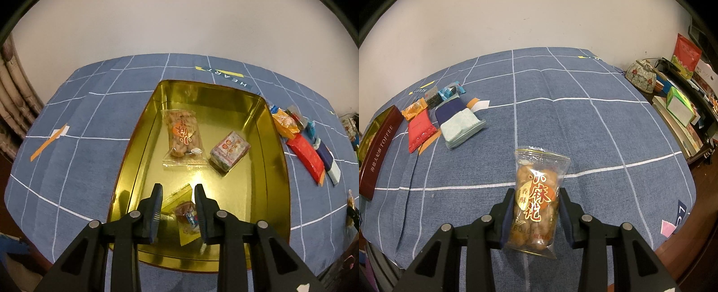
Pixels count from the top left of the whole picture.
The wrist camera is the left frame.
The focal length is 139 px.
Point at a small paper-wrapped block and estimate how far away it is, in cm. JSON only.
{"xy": [230, 149], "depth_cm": 16.4}
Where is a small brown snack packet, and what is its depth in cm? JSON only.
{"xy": [187, 219], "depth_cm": 12.4}
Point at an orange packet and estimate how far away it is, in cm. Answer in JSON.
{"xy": [285, 122], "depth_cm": 19.4}
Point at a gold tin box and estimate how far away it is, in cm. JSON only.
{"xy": [276, 170], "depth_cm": 14.3}
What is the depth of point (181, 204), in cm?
13.3
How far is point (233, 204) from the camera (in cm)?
15.3
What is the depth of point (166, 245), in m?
0.128
